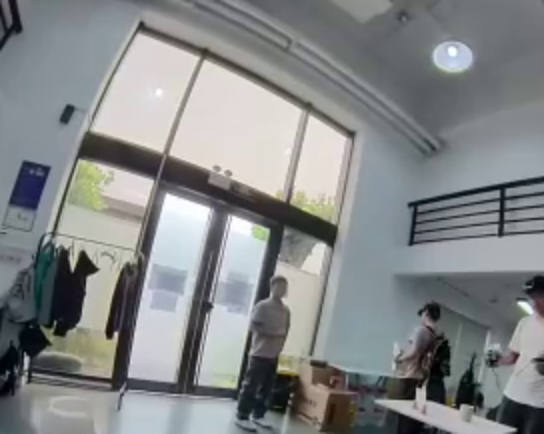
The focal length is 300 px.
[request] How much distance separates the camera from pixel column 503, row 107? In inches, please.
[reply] approximately 165.6 inches
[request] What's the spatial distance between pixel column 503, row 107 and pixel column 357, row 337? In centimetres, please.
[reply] approximately 424.7 centimetres
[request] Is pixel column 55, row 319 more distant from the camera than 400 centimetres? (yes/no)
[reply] no
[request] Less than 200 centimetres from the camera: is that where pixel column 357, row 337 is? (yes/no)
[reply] no
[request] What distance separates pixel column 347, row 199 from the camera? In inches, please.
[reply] approximately 179.3 inches
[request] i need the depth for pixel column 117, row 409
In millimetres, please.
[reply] approximately 2207 millimetres
